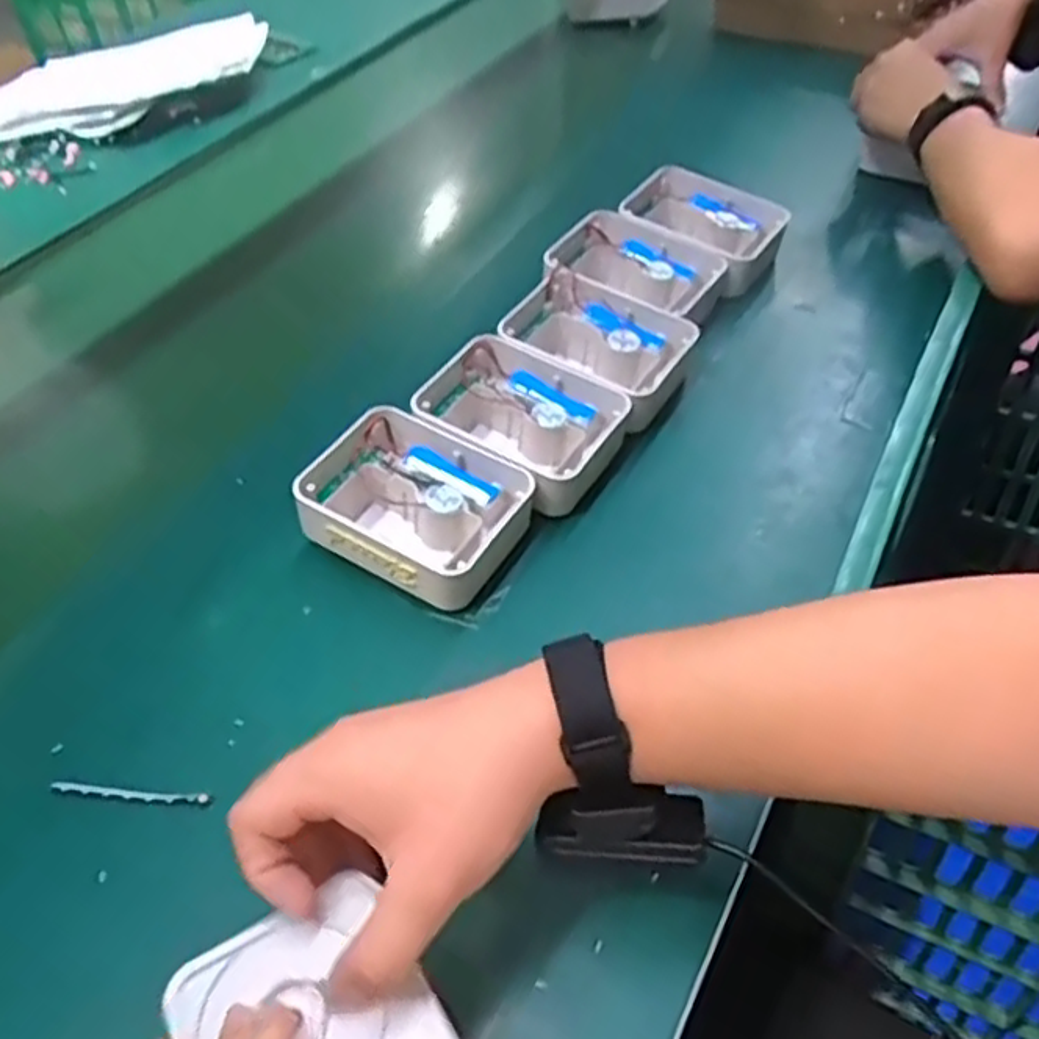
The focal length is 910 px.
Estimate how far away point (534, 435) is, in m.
0.615
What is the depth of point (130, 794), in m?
0.480
